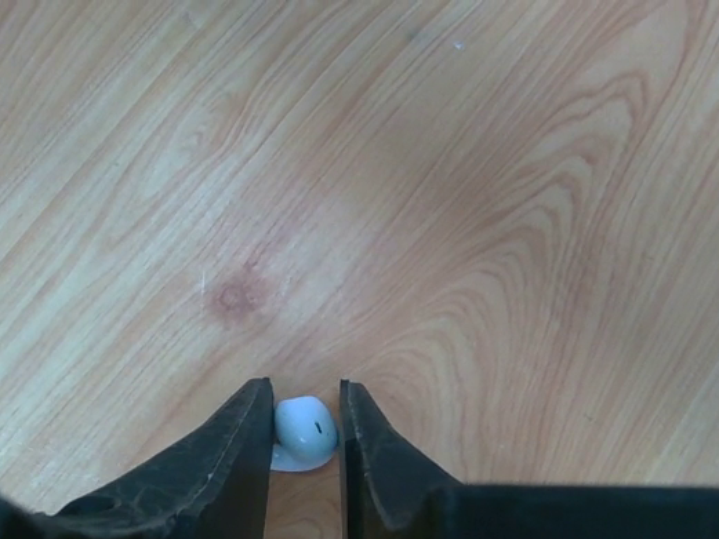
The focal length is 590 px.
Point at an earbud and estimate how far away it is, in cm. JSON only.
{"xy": [304, 423], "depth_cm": 14.7}
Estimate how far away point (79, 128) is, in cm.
15.3
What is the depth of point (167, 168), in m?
0.155
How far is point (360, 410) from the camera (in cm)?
11.8
